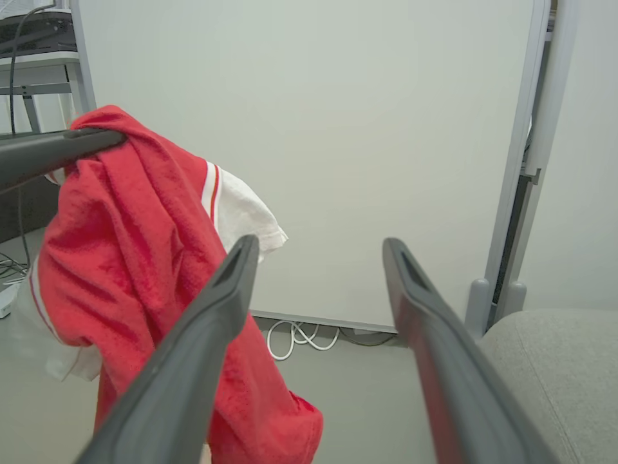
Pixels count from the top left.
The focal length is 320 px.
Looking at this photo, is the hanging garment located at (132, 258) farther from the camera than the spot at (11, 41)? No
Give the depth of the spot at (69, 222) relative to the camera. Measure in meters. 0.157 meters
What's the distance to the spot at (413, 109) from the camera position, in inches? 24.3 inches
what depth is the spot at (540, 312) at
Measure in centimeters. 43.3 centimeters
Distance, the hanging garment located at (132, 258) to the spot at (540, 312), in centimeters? 51.2 centimeters
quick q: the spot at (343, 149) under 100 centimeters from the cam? Yes
